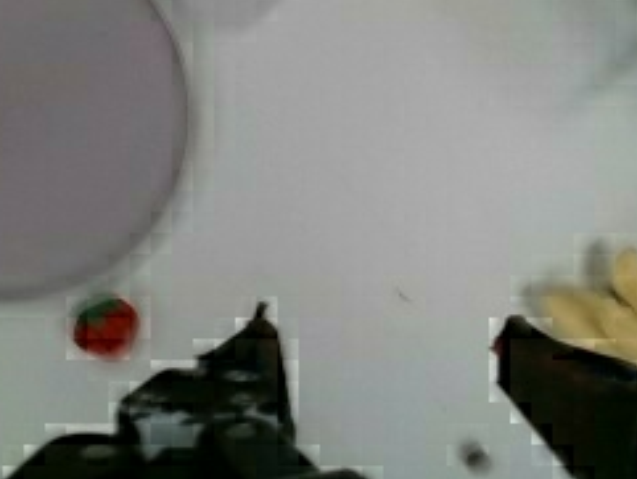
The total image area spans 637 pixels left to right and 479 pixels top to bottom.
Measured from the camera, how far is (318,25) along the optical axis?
21.14 inches

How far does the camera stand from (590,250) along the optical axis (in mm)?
554

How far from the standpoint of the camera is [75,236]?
0.523 meters

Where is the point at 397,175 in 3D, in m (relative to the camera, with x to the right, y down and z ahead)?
(0.052, -0.042, 0.545)

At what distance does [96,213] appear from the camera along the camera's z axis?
20.57 inches

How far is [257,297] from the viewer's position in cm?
53.8

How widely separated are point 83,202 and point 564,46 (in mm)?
332

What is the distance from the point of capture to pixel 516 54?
54.7 centimetres

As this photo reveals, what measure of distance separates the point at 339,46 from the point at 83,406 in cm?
29.1

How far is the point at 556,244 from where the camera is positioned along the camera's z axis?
552 mm

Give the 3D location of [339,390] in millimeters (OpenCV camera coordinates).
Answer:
(13, 99, 545)

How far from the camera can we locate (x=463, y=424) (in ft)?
1.817

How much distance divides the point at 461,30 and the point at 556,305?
19.0 centimetres

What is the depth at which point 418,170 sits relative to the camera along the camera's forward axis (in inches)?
21.50

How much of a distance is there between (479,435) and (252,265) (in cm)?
18.5

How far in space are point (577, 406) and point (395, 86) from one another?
40.8 cm

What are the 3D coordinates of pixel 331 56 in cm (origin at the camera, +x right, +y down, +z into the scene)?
(0.9, -12.1, 53.8)

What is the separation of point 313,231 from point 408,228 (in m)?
0.063
